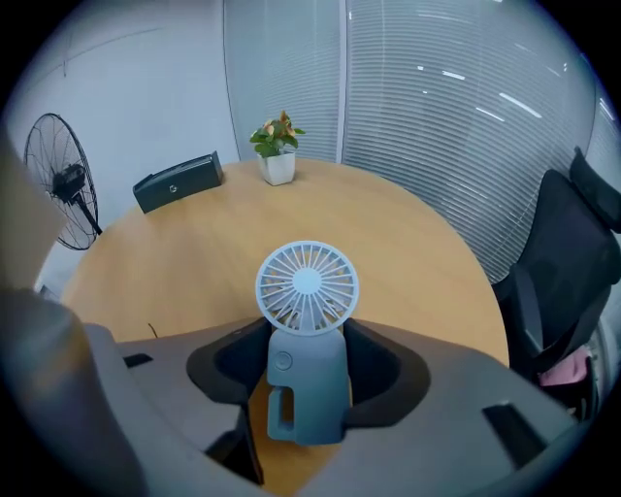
[INFO] farther of the spot at pixel (344, 298) and the spot at pixel (246, 150): spot at pixel (246, 150)
[INFO] nearer to lens (the spot at pixel (296, 304) / the spot at pixel (398, 170)): spot at pixel (296, 304)
[INFO] the spot at pixel (334, 342) range from camera (meters): 0.079
[INFO] the spot at pixel (306, 121) observed depth (meters): 0.708
[INFO] depth of the spot at pixel (243, 121) (meters): 1.014
[INFO] the spot at pixel (306, 121) distance from the spot at pixel (398, 170) (meters): 0.590
[INFO] the spot at pixel (334, 342) to the spot at pixel (243, 121) straight line (meters): 1.628
